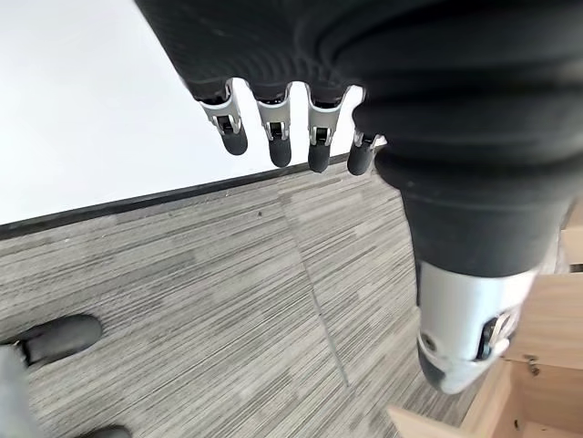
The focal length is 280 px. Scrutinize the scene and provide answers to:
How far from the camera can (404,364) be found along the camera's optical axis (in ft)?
3.134

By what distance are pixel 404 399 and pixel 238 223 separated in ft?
2.563

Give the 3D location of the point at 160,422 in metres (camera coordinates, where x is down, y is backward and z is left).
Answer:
(0.354, -0.543, 0.260)

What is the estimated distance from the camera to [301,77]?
0.257 ft

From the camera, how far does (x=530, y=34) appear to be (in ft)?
0.136

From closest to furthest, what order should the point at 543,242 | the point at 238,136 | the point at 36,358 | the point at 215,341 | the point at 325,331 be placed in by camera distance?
the point at 543,242 < the point at 238,136 < the point at 36,358 < the point at 215,341 < the point at 325,331

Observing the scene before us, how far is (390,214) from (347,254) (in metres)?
0.282

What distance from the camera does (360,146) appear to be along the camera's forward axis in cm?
14.3

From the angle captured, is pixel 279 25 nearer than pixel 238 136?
Yes

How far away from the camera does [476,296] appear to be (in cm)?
7.1

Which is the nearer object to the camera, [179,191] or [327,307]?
[179,191]

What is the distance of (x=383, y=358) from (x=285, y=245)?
49.1cm

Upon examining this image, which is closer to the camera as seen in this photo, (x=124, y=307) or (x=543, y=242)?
(x=543, y=242)

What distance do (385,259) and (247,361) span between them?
1.910 feet

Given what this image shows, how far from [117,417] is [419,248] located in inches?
25.44

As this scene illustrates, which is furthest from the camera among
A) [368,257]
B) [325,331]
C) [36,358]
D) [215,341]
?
[368,257]

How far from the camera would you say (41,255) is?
1.608 feet

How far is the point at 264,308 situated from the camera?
0.700 m

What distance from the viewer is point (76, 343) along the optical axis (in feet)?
1.588

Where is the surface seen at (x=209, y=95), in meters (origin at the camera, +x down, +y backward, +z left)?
(-0.052, -0.106, 0.033)

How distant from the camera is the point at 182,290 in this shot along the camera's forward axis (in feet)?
1.978

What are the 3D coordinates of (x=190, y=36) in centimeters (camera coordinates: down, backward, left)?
(-4.8, -6.9, 2.6)

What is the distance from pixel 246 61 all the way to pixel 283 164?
11.0 cm
